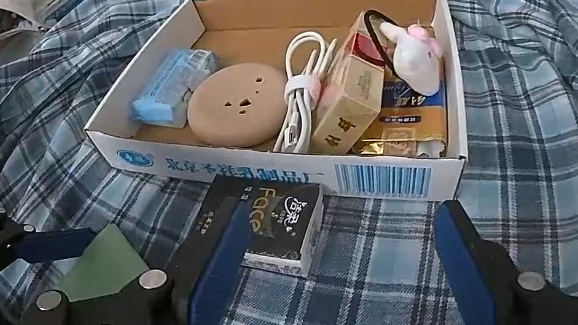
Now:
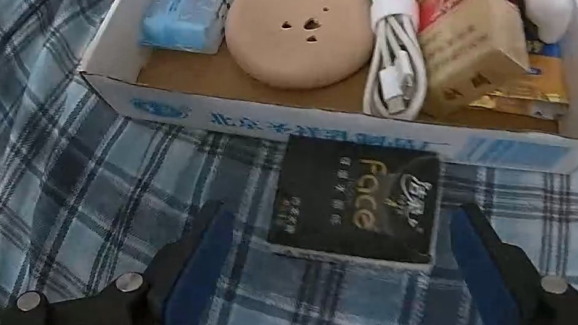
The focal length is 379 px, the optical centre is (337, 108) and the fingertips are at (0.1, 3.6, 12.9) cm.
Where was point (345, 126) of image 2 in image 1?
[249, 161]
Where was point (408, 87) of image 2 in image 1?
[292, 135]
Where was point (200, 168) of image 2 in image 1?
[161, 203]
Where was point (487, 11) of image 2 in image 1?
[346, 73]
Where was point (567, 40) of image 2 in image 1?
[444, 91]
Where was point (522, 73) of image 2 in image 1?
[373, 115]
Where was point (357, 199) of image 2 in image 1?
[252, 213]
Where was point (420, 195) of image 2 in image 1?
[297, 210]
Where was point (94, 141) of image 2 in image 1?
[92, 185]
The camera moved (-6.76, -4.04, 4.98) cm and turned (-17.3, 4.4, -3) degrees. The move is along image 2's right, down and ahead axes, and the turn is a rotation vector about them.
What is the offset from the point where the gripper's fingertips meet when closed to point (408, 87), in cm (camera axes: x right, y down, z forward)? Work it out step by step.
In image 1: (292, 135)
Lens distortion: small
Without the rotation = (292, 135) rotated by (17.3, -4.4, 3) degrees = (262, 15)
Disparity in x = 262 − 408 = -146 px
Pixels from centre = 262 − 337 = -75 px
Depth = (focal length × move right − pixels from centre × move ahead) ÷ disparity = (379 × (-6.76) − (-75) × 4.98) ÷ (-146) = (-2562.04 − (-373.5)) ÷ (-146) = -2188.54 ÷ (-146) = 15.0 cm
Right of the camera = (x − centre x) × depth ÷ focal length = (408 − 337) × 15.0 ÷ 379 = 2.8 cm
Down from the camera = (y − centre y) × depth ÷ focal length = (87 − 108) × 15.0 ÷ 379 = -0.8 cm
Offset = (right, down, depth) − fingertips = (2.8, -0.8, 15.0) − (0.1, 3.6, 12.9) = (2.7, -4.4, 2.1) cm
Between the fingers? no
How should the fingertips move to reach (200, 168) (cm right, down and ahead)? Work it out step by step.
In image 1: (161, 203)
Lens distortion: too large to triangulate
Depth by eye ≈ 16.8 cm
Right of the camera ≈ -6.5 cm
Down from the camera ≈ 2.8 cm
Offset = (right, down, depth) − fingertips = (-6.5, 2.8, 16.8) − (0.1, 3.6, 12.9) = (-6.6, -0.8, 3.9) cm
Between the fingers? no
